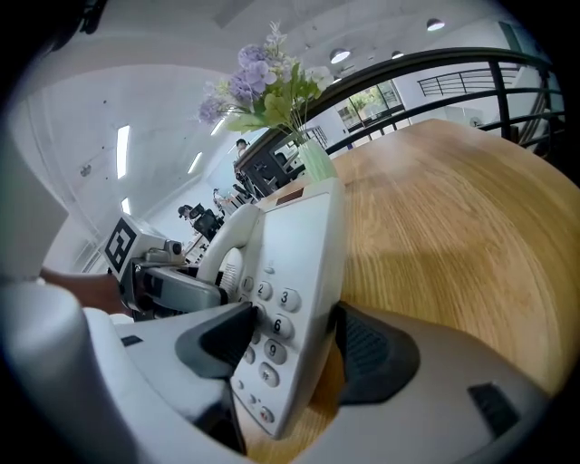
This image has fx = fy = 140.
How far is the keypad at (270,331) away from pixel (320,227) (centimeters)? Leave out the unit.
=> 7.7
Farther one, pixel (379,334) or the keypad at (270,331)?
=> keypad at (270,331)
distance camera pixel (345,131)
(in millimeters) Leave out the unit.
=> 4839
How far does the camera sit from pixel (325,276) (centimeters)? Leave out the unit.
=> 7.7
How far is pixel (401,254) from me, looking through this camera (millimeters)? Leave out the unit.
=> 122
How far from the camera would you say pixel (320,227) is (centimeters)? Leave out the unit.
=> 8.9
